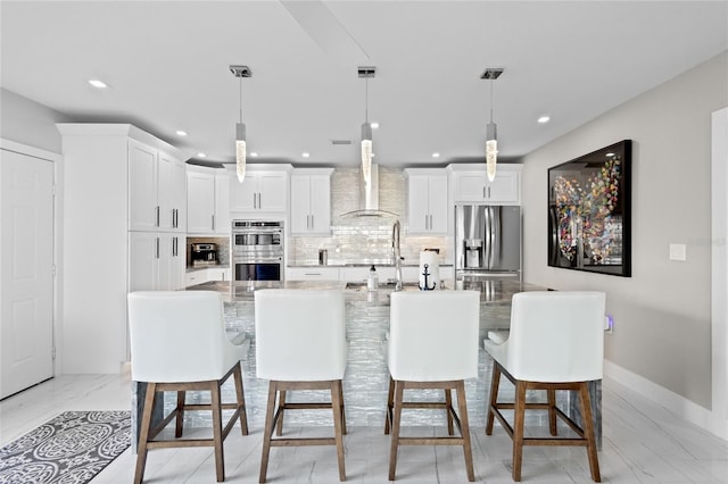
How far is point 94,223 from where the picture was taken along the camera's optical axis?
13.1 ft

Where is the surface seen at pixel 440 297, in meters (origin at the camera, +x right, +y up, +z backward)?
(0.40, -0.29, -2.24)

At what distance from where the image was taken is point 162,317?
2.21 metres

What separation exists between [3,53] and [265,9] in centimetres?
186

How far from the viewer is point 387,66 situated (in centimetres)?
287

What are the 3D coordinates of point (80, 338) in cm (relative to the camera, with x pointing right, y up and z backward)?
(-262, -89, -399)

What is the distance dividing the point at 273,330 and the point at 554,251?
3.70m

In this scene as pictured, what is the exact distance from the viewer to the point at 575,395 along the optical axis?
2787mm

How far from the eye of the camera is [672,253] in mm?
3131

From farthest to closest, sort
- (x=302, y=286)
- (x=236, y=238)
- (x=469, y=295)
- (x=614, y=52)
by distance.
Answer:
(x=236, y=238)
(x=302, y=286)
(x=614, y=52)
(x=469, y=295)

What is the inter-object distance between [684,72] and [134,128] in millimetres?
4498

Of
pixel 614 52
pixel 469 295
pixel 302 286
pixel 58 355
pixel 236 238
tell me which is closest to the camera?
pixel 469 295

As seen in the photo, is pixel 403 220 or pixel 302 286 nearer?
pixel 302 286

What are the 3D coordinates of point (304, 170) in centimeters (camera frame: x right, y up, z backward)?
(-86, 103, -622)

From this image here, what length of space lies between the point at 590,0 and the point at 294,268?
474 centimetres

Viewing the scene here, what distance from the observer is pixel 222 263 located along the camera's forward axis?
21.8 feet

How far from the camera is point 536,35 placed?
8.05ft

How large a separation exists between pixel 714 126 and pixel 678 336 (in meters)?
1.46

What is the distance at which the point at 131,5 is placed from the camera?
215 cm

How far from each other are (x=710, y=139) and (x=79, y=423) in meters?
4.62

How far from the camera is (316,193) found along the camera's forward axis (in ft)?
20.6

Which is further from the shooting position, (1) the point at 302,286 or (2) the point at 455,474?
(1) the point at 302,286
